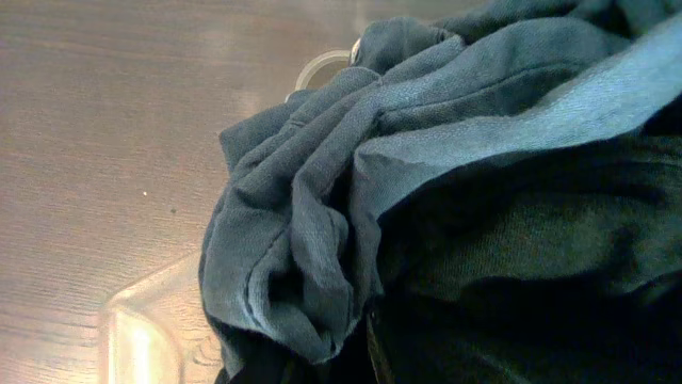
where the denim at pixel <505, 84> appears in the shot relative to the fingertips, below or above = above
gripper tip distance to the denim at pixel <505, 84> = 7.3 cm
